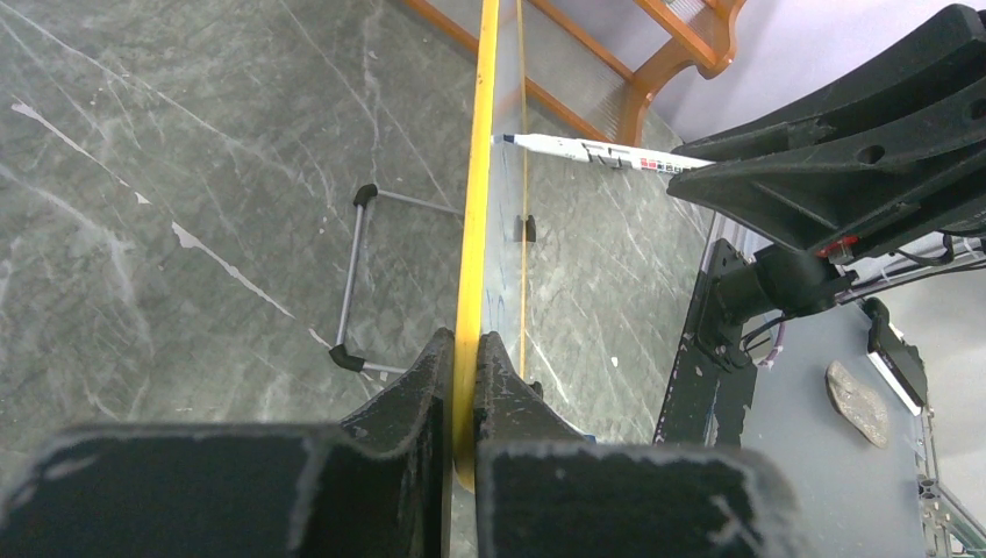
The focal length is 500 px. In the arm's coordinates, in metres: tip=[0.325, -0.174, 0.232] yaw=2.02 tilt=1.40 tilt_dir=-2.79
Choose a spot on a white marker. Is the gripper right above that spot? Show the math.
White marker: at (580, 150)
Where the gripper would land: (303, 447)
Gap right in the picture ~ 0.058 m
Gap up in the picture ~ 0.110 m
Picture right, in the arm's axes = (cos(yaw), sin(yaw)) = (cos(2.02), sin(2.02)) = (-0.434, 0.901)
Picture up, in the arm's axes = (-sin(yaw), cos(yaw)) = (-0.901, -0.434)
Move = gap right * picture right + gap up * picture up = 0.058 * (-0.434, 0.901) + 0.110 * (-0.901, -0.434) = (-0.124, 0.005) m
New position = tip + move = (0.325, -0.174) + (-0.124, 0.005) = (0.201, -0.169) m
Distance to move = sqrt((-0.124)**2 + 0.005**2) = 0.124 m
Lined up (within 0.02 m)? 0.124 >= 0.02, so no
